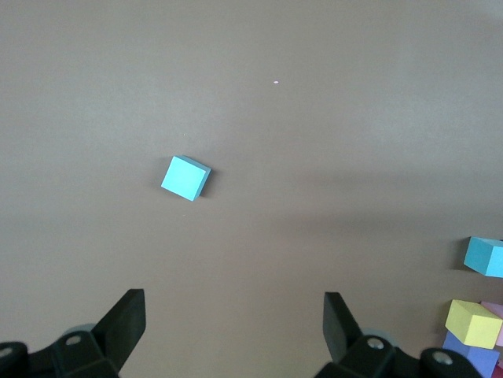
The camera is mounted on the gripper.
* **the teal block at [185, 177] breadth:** 7 cm.
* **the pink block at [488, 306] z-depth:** 61 cm.
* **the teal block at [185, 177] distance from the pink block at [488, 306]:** 65 cm.
